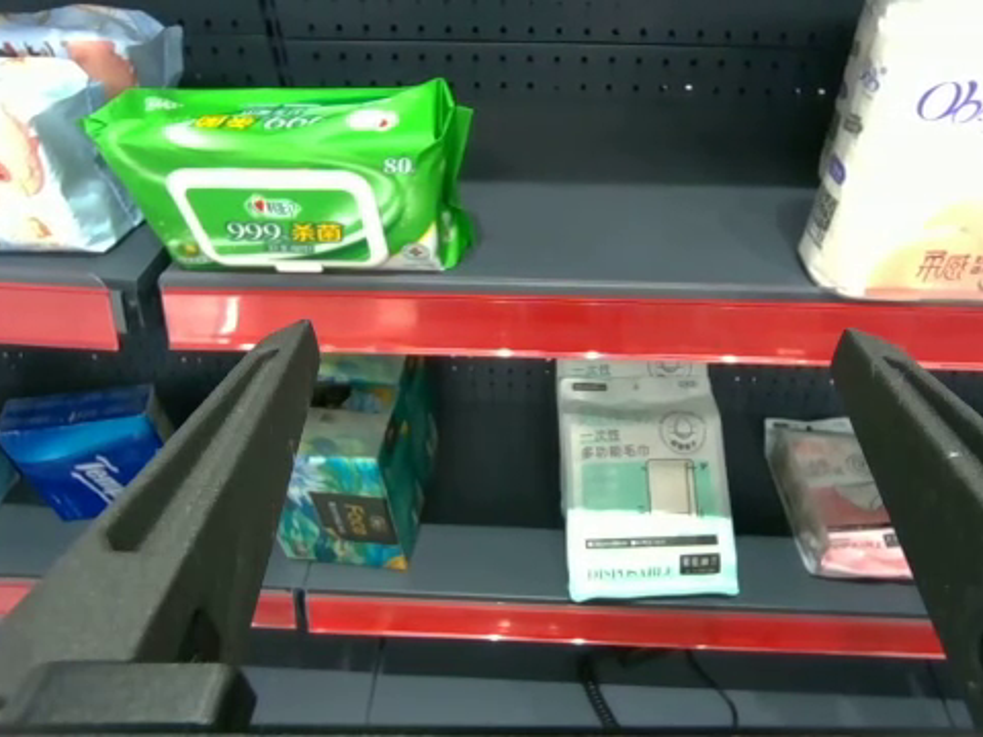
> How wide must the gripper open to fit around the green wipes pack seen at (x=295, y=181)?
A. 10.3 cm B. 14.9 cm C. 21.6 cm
A
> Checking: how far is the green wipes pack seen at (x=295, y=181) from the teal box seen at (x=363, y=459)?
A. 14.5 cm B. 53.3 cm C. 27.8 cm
C
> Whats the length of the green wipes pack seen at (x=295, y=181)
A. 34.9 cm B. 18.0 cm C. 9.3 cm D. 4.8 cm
B
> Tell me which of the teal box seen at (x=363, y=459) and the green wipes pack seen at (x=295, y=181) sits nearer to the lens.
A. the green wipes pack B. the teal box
A
